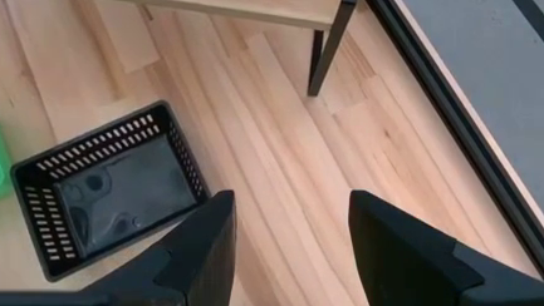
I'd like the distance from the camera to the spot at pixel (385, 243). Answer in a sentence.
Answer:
The camera is separated from the spot at pixel (385, 243) by 8.7 cm.
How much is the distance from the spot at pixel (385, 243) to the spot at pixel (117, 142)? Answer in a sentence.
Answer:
distance from the spot at pixel (385, 243) to the spot at pixel (117, 142) is roughly 36.3 cm
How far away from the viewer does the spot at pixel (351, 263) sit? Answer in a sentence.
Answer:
The spot at pixel (351, 263) appears at a camera distance of 41.3 cm.
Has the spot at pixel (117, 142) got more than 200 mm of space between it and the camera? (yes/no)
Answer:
Yes
